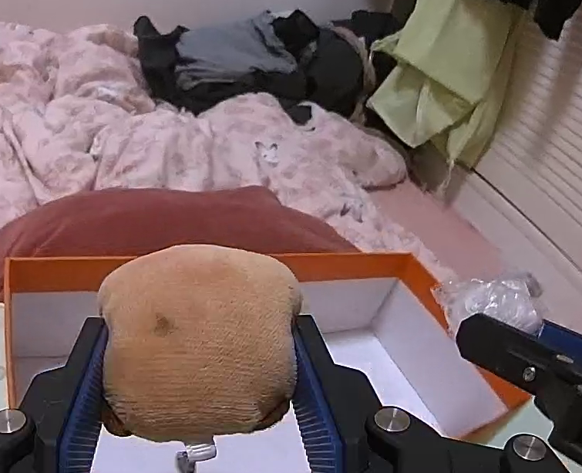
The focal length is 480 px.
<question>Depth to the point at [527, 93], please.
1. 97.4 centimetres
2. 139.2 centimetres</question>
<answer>1</answer>
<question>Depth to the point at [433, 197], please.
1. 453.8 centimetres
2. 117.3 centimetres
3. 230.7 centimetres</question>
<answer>2</answer>
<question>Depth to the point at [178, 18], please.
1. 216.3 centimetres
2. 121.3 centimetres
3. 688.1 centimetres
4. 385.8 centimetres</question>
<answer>2</answer>
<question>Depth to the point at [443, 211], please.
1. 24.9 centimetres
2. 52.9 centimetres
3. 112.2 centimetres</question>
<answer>3</answer>
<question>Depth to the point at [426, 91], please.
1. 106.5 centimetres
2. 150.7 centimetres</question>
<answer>1</answer>
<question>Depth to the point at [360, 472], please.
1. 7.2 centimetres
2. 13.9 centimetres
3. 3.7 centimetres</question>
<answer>1</answer>
